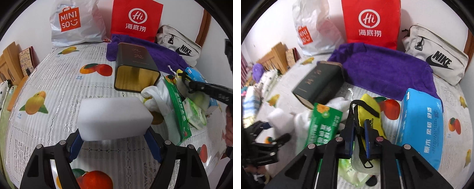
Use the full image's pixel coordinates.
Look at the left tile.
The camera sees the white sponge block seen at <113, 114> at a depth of 9 centimeters.
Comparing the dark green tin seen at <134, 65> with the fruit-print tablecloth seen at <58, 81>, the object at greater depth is the fruit-print tablecloth.
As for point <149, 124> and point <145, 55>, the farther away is point <145, 55>.
